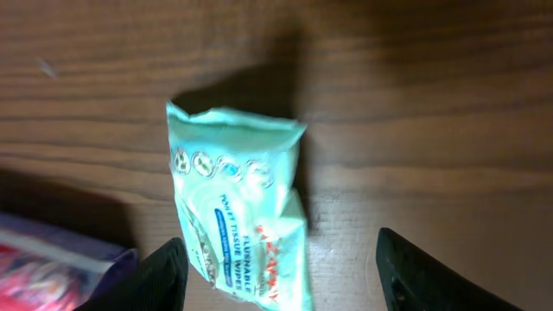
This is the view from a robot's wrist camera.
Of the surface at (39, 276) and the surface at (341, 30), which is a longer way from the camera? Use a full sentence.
Of the surface at (39, 276) and the surface at (341, 30), the camera is farther from the surface at (39, 276).
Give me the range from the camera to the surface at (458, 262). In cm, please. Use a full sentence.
From the lens, the surface at (458, 262) is about 17 cm away.
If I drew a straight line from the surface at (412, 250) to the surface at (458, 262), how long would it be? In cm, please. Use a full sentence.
The vector from the surface at (412, 250) to the surface at (458, 262) has a length of 13 cm.
